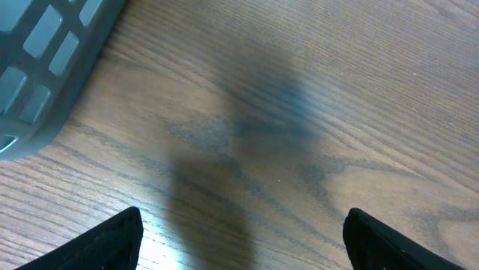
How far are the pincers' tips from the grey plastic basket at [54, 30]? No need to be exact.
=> about 0.14 m
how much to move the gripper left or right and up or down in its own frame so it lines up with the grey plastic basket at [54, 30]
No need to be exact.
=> left 0.10 m, up 0.07 m
